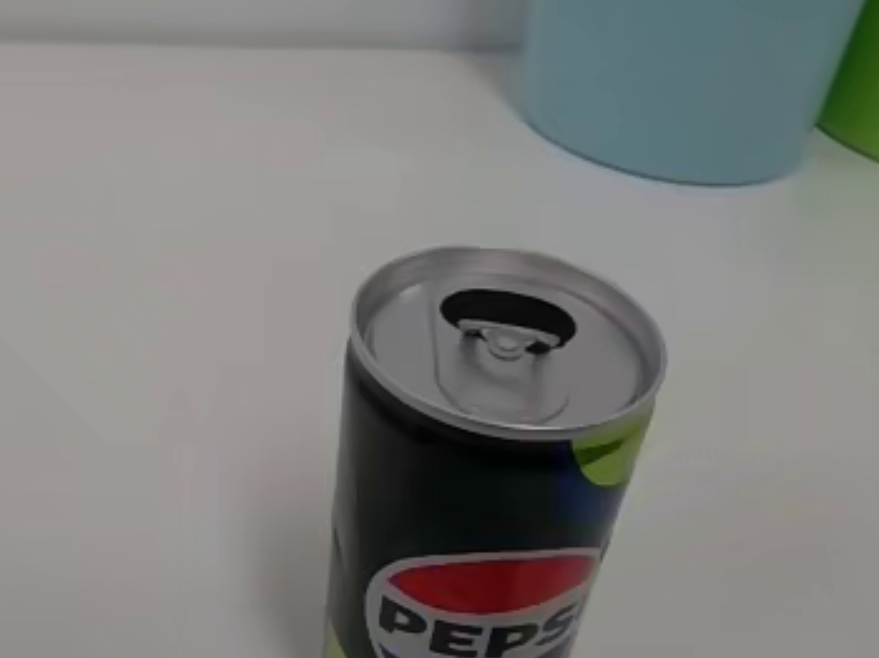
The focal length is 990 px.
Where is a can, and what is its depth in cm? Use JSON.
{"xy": [488, 448], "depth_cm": 14.3}
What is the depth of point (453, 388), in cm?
14.9
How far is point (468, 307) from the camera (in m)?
0.17
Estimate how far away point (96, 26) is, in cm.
50.9
